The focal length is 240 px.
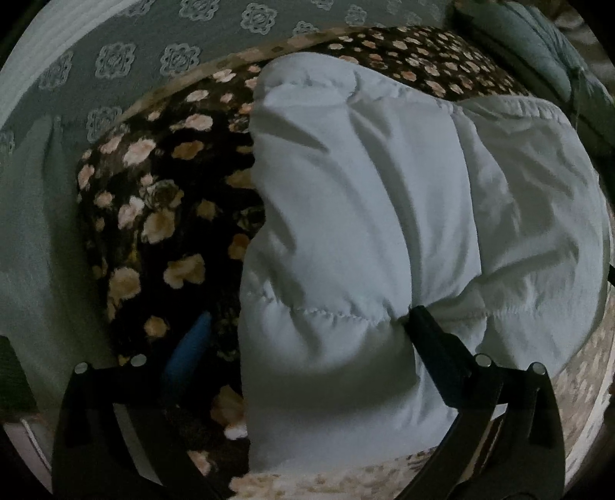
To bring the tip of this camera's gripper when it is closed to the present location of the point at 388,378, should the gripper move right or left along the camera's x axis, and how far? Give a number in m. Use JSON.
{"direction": "right", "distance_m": 0.037}

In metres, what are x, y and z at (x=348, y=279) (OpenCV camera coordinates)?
(0.019, 0.014, 0.098)

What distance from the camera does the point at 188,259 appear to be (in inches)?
8.05

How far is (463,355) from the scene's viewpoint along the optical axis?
67 mm

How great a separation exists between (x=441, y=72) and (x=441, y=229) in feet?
1.653

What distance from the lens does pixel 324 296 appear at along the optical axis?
95 millimetres

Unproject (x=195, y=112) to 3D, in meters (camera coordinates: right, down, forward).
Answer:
(-0.154, -0.190, 0.272)

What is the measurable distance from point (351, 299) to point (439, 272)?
0.061m

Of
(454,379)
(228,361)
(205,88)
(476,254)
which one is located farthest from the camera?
(205,88)

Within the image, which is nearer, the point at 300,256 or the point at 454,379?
the point at 454,379

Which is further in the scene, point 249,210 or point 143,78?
point 143,78

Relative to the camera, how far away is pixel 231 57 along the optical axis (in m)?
0.336

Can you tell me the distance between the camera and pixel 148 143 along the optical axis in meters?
0.252

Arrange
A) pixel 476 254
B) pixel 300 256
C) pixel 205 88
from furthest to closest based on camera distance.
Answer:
pixel 205 88 → pixel 476 254 → pixel 300 256

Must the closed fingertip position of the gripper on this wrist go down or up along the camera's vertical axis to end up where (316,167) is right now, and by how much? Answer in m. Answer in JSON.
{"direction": "up", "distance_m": 0.071}

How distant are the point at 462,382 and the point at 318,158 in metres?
0.110

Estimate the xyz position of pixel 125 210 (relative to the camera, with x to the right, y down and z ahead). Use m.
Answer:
(-0.210, -0.043, 0.219)

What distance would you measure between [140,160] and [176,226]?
12.8 centimetres

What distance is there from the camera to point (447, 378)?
0.064 m

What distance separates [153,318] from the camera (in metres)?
0.182

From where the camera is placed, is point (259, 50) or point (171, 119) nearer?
point (171, 119)

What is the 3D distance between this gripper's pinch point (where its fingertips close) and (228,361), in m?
0.096

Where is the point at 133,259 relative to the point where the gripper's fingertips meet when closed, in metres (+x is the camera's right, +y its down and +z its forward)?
(-0.177, -0.022, 0.070)

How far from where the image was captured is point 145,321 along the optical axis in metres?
0.181

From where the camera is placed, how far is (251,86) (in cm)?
29.6

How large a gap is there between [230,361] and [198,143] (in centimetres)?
24.5

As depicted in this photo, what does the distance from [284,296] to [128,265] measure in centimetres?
20.1
